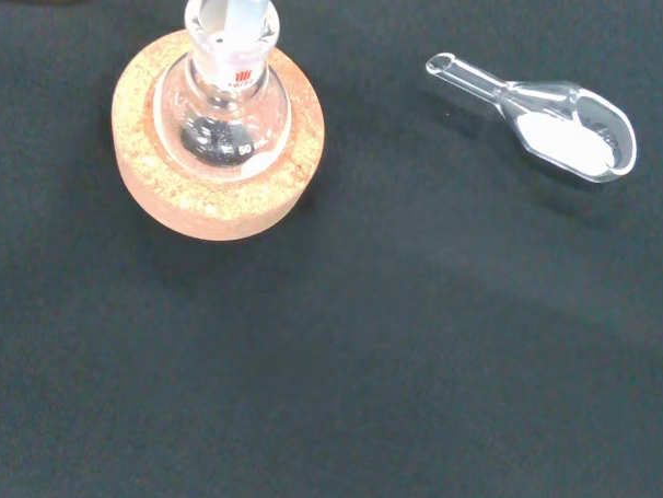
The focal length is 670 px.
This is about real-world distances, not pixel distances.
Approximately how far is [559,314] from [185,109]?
0.18 m

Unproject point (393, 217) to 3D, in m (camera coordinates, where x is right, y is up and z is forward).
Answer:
(0.027, 0.014, 0.291)

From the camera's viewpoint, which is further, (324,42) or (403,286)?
(324,42)

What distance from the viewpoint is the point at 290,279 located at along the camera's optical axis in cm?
27.2

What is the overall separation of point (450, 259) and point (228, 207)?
0.342 ft

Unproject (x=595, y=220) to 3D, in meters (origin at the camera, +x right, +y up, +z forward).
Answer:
(0.125, 0.014, 0.319)

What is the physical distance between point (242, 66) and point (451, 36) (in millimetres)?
153

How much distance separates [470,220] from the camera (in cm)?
30.1

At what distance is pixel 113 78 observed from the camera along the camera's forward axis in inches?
10.81

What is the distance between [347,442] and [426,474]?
34 millimetres

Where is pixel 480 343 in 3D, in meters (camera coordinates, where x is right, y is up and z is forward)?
(0.064, -0.040, 0.286)

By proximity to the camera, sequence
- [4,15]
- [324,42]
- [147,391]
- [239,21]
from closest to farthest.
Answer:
[239,21]
[147,391]
[4,15]
[324,42]

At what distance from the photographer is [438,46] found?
12.70 inches

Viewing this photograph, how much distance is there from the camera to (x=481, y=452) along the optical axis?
0.896 feet

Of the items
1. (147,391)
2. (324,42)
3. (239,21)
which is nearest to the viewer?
(239,21)

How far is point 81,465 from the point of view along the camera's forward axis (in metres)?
0.23

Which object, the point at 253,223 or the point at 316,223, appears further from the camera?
the point at 316,223

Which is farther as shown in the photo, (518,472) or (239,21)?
(518,472)

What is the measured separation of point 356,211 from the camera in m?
0.29

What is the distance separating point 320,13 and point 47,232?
15.5 centimetres

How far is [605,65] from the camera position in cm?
34.7

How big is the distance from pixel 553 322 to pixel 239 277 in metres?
0.14

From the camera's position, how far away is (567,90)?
1.006ft
